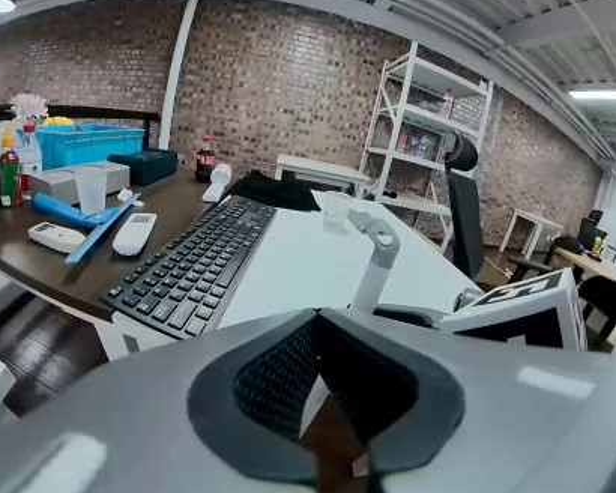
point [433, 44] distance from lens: 1.74 metres
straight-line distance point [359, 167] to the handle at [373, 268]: 2.37 metres
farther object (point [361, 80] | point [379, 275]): point [361, 80]
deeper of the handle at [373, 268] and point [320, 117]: point [320, 117]
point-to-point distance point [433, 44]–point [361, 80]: 1.05 metres
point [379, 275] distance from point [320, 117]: 2.32 metres
